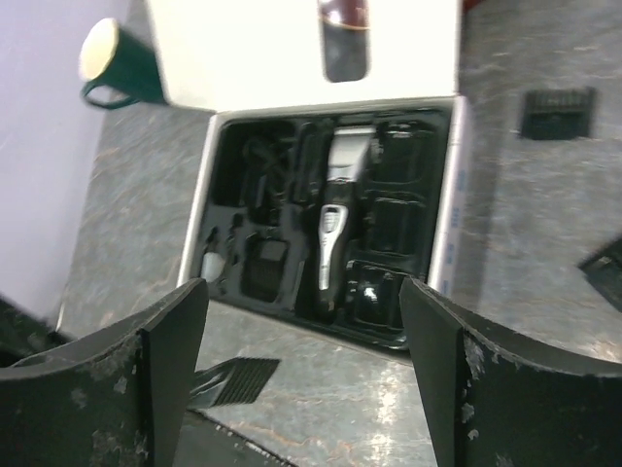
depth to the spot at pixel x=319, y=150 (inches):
14
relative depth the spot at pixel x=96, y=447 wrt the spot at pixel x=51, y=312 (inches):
-25
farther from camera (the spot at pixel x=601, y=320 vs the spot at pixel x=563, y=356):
spot at pixel x=601, y=320
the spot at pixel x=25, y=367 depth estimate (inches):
3
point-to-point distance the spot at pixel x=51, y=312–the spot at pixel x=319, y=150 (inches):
26
